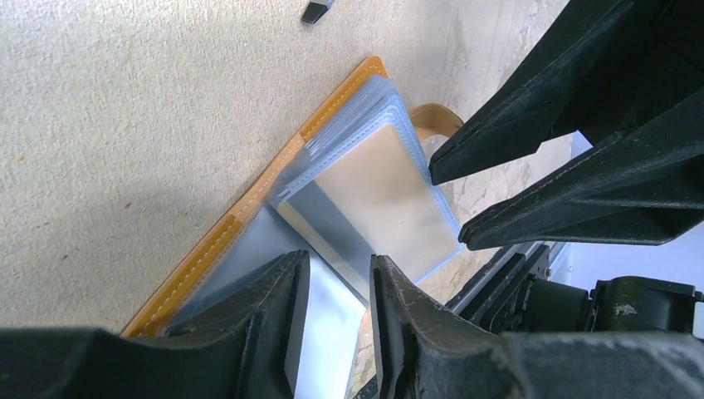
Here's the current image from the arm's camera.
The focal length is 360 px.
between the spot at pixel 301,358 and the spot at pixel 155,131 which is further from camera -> The spot at pixel 301,358.
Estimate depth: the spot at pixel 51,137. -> 8.9 centimetres.
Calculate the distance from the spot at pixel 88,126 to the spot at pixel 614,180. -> 15.2 centimetres.
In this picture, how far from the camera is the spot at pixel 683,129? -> 9.7 centimetres.
